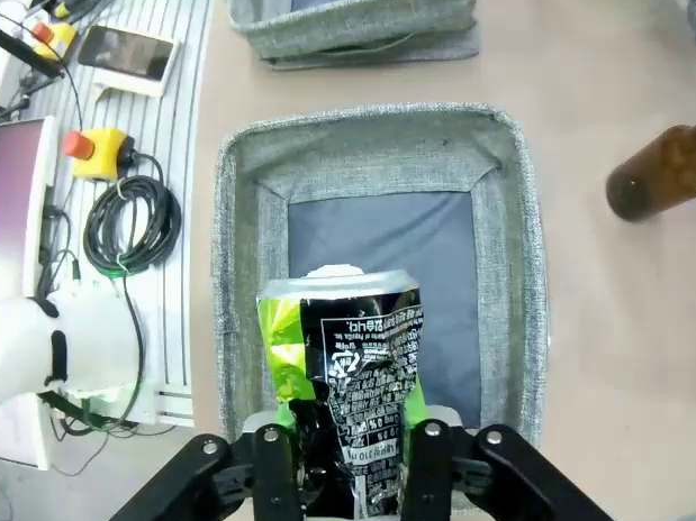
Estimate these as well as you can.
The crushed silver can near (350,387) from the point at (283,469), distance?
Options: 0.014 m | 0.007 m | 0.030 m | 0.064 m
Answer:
0.030 m
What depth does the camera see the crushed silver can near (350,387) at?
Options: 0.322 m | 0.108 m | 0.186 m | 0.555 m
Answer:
0.108 m
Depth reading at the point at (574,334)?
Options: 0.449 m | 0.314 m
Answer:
0.314 m
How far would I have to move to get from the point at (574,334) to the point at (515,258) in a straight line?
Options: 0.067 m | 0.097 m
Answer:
0.097 m
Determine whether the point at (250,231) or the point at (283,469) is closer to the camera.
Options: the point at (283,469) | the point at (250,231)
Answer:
the point at (283,469)
